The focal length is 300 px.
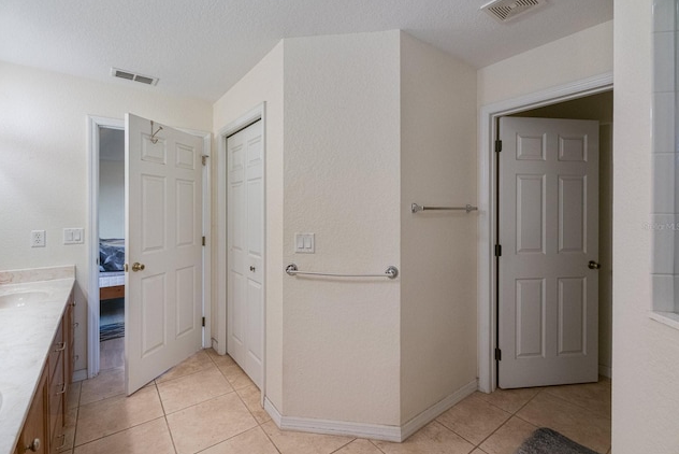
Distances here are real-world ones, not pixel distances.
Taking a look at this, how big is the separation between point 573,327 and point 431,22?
2320 millimetres

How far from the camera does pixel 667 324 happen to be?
86 centimetres

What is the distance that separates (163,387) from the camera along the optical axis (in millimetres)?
2223

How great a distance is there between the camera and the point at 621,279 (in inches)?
40.0

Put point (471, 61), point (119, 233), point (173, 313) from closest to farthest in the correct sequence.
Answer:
1. point (471, 61)
2. point (173, 313)
3. point (119, 233)

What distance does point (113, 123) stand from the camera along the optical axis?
2.40 meters

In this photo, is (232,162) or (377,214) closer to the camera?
(377,214)

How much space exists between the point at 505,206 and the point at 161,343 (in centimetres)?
283

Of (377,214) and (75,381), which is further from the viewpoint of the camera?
(75,381)

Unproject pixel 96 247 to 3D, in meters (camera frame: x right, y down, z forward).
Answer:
(-1.90, 0.16, 2.36)

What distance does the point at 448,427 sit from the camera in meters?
1.83

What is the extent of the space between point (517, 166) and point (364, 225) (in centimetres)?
129

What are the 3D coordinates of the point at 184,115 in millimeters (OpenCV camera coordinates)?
(-1371, -982, 2672)

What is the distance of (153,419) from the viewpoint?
6.15 feet

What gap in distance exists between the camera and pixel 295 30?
1.71m

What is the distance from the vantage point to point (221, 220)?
2.69 m

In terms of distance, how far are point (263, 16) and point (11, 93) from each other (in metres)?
1.94

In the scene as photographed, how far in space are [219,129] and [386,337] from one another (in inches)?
86.9

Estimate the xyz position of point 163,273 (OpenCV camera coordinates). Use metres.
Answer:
(-1.40, 0.37, 2.41)

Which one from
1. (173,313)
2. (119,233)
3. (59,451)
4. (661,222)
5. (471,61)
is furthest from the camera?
(119,233)

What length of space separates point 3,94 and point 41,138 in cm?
33

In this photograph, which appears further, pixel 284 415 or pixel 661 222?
pixel 284 415

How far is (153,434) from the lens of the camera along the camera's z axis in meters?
1.75
